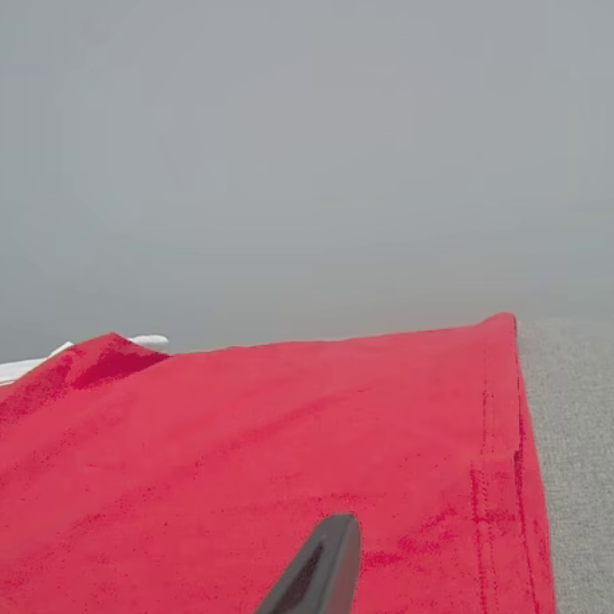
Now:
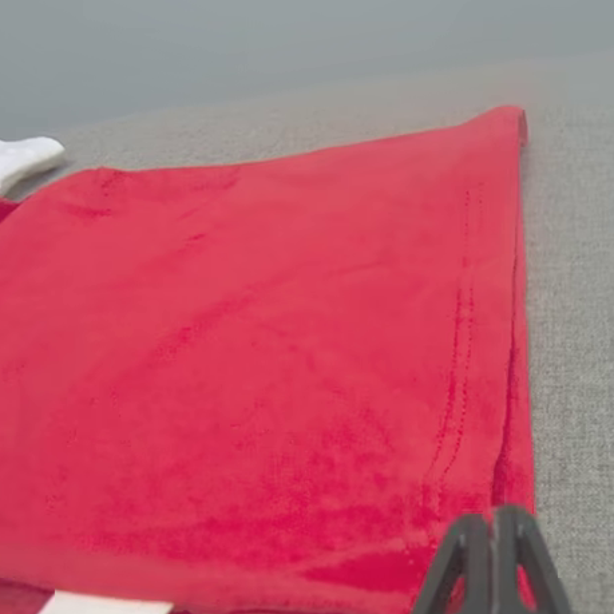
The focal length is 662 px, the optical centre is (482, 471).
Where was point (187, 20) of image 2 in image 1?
[164, 284]
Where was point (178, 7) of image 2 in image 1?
[157, 274]
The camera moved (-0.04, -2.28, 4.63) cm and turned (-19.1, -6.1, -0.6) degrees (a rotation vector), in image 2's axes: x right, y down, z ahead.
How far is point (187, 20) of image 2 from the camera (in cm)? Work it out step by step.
In image 1: (164, 284)
Lens distortion: too large to triangulate
Estimated depth ~ 56.4 cm
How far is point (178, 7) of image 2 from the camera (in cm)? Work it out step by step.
In image 1: (157, 274)
Lens distortion: too large to triangulate
Estimated depth ~ 55.5 cm
